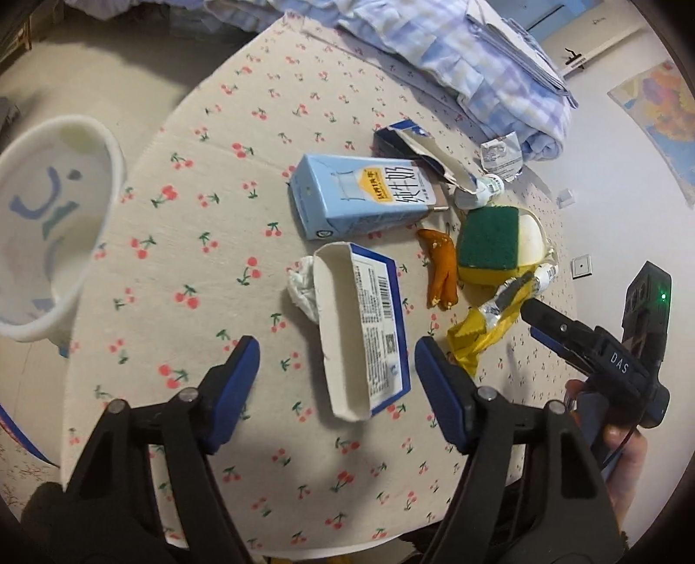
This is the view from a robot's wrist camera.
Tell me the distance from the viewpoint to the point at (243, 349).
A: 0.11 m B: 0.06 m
A

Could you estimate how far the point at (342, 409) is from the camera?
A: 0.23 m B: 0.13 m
B

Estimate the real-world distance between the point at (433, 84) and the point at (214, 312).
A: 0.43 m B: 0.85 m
A

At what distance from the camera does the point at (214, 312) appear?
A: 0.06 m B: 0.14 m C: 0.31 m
B

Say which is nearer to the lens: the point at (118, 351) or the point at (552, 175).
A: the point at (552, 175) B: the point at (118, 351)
B

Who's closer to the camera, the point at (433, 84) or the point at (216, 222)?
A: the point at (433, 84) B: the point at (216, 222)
B

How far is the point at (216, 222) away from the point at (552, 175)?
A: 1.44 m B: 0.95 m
A

